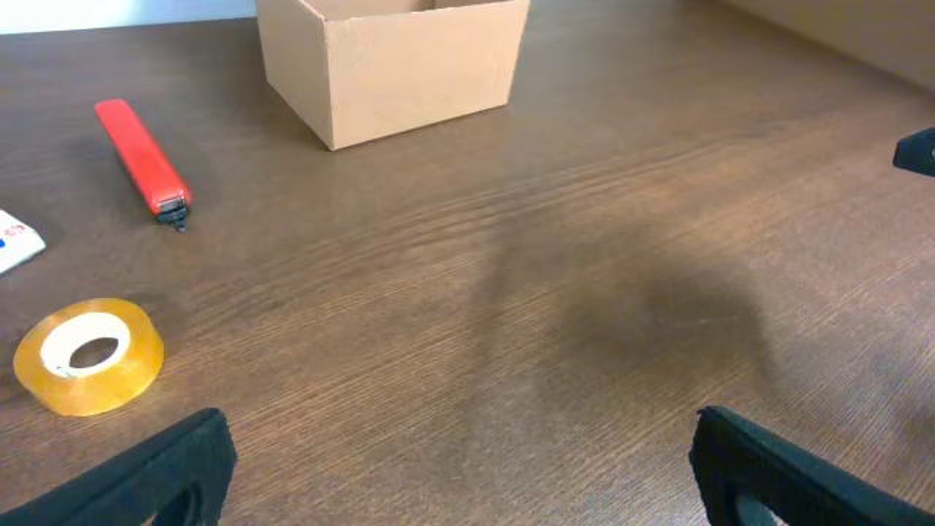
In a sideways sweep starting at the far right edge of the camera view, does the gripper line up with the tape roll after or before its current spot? after
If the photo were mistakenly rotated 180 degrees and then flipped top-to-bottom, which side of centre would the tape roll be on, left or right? right
